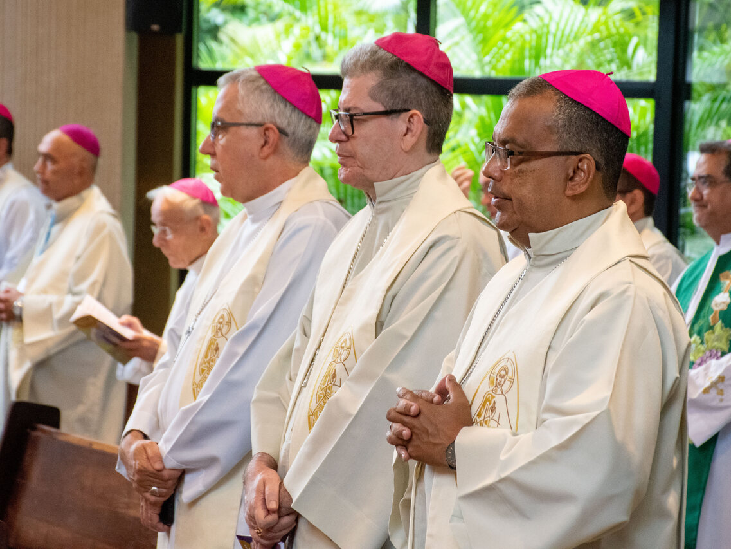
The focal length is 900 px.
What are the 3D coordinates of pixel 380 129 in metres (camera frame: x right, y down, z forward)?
(0.04, -0.41, 2.57)

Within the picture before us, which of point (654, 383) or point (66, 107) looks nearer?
point (654, 383)

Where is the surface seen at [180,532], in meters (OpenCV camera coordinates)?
(-0.59, 0.82, 2.90)

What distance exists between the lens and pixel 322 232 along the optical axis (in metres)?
3.03

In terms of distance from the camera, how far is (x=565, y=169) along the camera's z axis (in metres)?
1.97

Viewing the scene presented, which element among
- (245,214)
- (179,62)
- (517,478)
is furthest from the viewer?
(179,62)

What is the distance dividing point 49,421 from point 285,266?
1.76 meters

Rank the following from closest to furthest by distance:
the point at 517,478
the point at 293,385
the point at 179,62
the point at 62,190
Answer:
the point at 517,478, the point at 293,385, the point at 62,190, the point at 179,62

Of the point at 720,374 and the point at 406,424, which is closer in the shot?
the point at 406,424

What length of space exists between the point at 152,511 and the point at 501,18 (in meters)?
4.74

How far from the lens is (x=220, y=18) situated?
6.89m

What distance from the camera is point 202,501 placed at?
9.39ft

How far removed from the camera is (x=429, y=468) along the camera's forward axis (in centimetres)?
199

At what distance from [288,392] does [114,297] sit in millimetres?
2983

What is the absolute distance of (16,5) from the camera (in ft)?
20.2

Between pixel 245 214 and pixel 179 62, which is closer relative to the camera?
pixel 245 214

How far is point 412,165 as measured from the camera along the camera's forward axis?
2.61 meters

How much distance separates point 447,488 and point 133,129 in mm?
5215

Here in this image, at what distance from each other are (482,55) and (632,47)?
3.46 ft

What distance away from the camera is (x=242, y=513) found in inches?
110

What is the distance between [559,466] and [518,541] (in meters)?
0.17

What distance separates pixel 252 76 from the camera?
316 centimetres

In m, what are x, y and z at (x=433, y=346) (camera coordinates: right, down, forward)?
(0.18, 0.19, 2.33)
